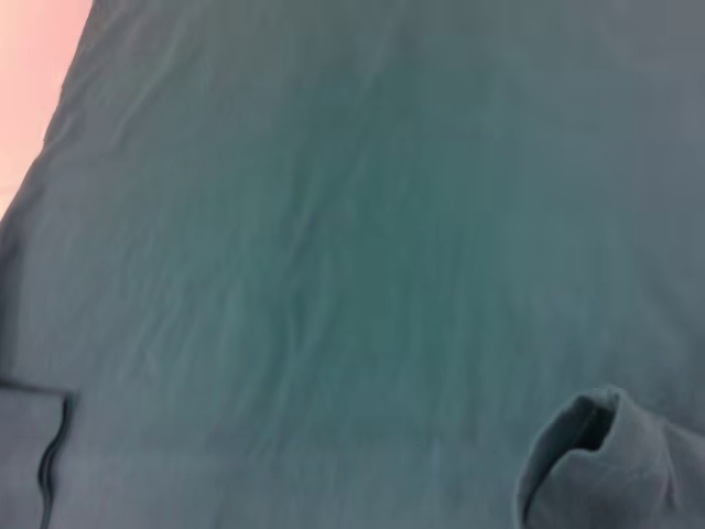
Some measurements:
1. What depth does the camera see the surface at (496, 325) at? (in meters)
Looks like 0.296 meters.
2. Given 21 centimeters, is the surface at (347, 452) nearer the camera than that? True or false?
false
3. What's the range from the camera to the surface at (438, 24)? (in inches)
15.5 inches, roughly.
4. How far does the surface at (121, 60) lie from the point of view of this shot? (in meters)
Its depth is about 0.535 meters.
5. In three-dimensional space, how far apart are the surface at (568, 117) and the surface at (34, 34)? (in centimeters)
That's roughly 52.0 centimeters.
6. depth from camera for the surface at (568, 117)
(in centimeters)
It's 32.7 centimeters away.
